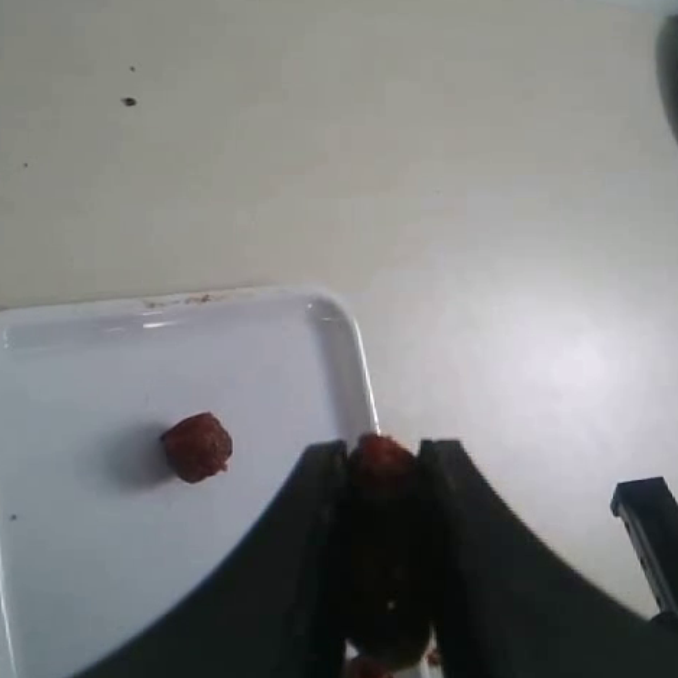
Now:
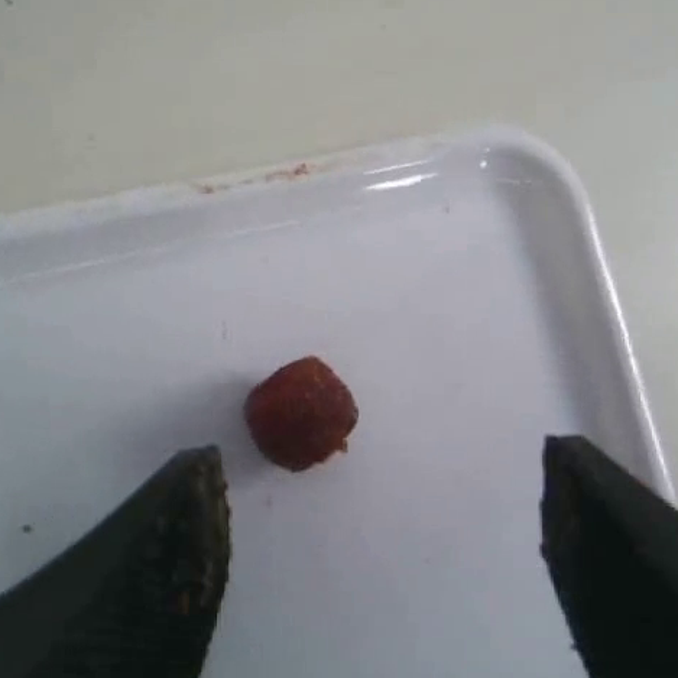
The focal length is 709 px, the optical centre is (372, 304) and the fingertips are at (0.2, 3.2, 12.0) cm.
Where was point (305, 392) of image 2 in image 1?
[210, 433]
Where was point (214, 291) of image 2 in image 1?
[146, 369]
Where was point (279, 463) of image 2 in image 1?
[183, 477]
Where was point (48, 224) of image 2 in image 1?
[52, 318]
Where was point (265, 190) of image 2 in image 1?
[185, 308]
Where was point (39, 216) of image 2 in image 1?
[47, 312]
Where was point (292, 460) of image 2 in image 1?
[194, 475]
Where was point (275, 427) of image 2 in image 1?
[190, 451]
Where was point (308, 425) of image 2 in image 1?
[211, 451]
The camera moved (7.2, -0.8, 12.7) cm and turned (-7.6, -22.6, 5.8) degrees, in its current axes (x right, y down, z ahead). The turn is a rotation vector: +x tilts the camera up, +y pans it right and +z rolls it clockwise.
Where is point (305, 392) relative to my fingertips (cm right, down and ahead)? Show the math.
Match in image 1: (210, 433)
Lens distortion: small
Corrected for the turn = (210, 433) rotated by (7.6, 22.6, -5.8) degrees = (503, 337)
Disparity in x = 503 - 305 = 198 px
Pixels from centre = 503 - 372 = 131 px
Depth = (focal length · move right - pixels from centre · move ahead) / disparity = (709 · 7.2 - 131 · 12.7) / 198 = (5104.8 - 1663.7) / 198 = 3441.1 / 198 = 17.4 cm
Right of the camera = (x - centre x) · depth / focal length = (305 - 372) · 17.4 / 709 = -1.6 cm
Down from the camera = (y - centre y) · depth / focal length = (392 - 304) · 17.4 / 709 = 2.2 cm
From the fingertips = (right, down, depth) - fingertips = (-1.6, 2.2, 17.4) - (0.2, 3.2, 12.0) = (-1.8, -1.0, 5.4) cm
Between the fingers? no
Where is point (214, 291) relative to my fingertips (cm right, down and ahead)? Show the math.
Match in image 1: (146, 369)
Lens distortion: small
Corrected for the turn = (146, 369) rotated by (7.6, 22.6, -5.8) degrees = (436, 280)
Disparity in x = 436 - 214 = 222 px
Pixels from centre = 436 - 372 = 64 px
Depth = (focal length · move right - pixels from centre · move ahead) / disparity = (709 · 7.2 - 64 · 12.7) / 222 = (5104.8 - 812.8) / 222 = 4292 / 222 = 19.3 cm
Right of the camera = (x - centre x) · depth / focal length = (214 - 372) · 19.3 / 709 = -4.3 cm
Down from the camera = (y - centre y) · depth / focal length = (291 - 304) · 19.3 / 709 = -0.4 cm
From the fingertips = (right, down, depth) - fingertips = (-4.3, -0.4, 19.3) - (0.2, 3.2, 12.0) = (-4.5, -3.6, 7.3) cm
Between the fingers? no
